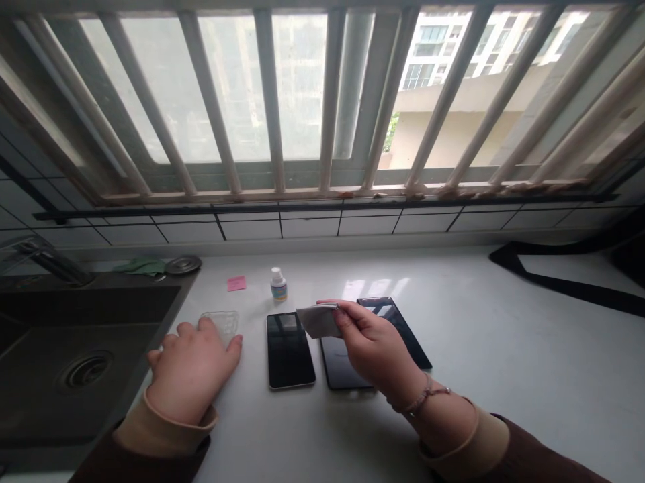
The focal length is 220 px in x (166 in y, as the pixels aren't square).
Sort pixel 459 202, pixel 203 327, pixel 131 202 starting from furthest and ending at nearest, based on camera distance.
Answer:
1. pixel 459 202
2. pixel 131 202
3. pixel 203 327

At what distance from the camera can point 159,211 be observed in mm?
451

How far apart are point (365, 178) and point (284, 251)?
31.0 centimetres

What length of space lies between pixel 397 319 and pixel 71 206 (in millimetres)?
744

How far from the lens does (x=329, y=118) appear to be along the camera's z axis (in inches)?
15.23

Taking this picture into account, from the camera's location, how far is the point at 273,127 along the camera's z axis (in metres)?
0.381

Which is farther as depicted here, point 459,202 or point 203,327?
point 459,202

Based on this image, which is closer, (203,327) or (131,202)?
(203,327)

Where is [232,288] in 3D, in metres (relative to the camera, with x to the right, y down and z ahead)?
(-0.203, 0.142, 0.461)

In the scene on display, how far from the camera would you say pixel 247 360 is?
330 mm

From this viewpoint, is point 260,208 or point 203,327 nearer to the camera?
point 203,327

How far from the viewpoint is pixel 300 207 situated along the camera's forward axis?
50.7 centimetres

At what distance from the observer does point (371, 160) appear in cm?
46.7

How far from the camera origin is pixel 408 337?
38.4cm

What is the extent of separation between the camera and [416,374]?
25.1 cm

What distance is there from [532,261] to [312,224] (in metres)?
0.521

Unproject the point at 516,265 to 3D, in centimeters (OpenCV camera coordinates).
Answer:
(46.5, 7.7, 58.7)

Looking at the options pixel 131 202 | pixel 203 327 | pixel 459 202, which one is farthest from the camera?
pixel 459 202

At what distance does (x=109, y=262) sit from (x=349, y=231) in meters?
0.639

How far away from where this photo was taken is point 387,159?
269.6 centimetres

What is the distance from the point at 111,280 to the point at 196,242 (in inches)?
8.94

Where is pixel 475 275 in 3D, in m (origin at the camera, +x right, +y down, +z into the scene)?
(0.360, 0.109, 0.564)

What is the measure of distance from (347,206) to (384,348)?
381mm
